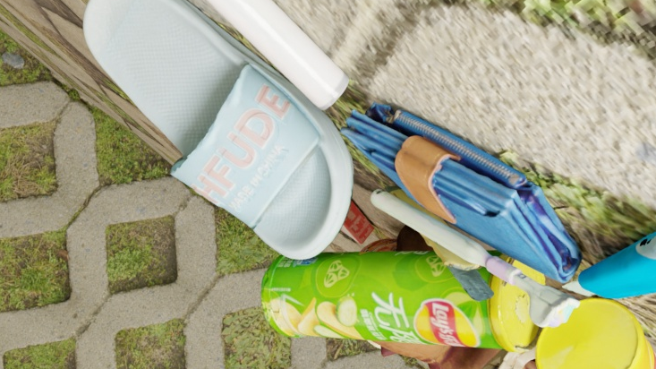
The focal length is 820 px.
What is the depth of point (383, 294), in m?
0.573
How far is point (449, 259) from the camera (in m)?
0.551
